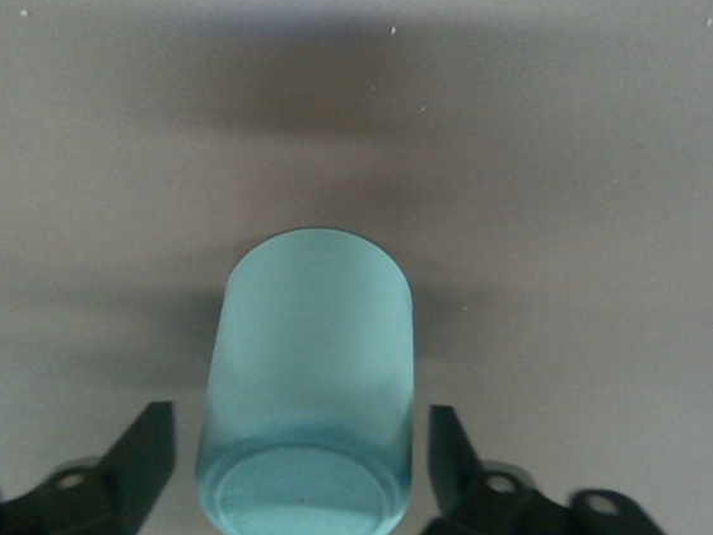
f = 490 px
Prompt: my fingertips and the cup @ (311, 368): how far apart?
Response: 1.9 inches

